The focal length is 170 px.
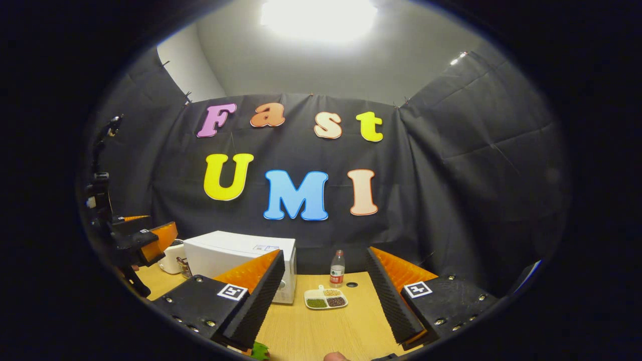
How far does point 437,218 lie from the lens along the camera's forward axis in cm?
71.7

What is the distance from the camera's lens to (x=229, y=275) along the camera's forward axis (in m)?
0.085

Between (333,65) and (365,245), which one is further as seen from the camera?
(333,65)

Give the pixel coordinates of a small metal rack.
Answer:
(184,266)

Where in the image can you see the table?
[326, 331]

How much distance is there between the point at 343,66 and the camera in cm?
163.8

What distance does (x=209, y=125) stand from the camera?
0.848 m

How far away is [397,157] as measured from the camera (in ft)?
3.163

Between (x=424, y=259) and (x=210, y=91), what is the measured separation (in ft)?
10.796

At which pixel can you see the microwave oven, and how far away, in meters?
(236,255), 0.411 meters

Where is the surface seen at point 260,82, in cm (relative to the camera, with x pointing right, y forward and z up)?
(-97.4, 189.8, 179.4)

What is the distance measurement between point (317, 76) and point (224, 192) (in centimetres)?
224.6

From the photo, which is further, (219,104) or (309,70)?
(309,70)

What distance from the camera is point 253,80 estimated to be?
182.3cm

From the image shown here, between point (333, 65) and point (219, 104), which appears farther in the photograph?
point (333, 65)

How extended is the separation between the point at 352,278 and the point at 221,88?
10.315 ft

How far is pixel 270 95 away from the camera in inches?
38.80

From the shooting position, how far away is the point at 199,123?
0.832 m

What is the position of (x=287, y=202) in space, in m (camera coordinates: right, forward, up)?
(-0.188, 0.830, -0.115)

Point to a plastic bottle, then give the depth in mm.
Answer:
(336, 269), 588 mm

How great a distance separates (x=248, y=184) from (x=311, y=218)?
40.2 centimetres
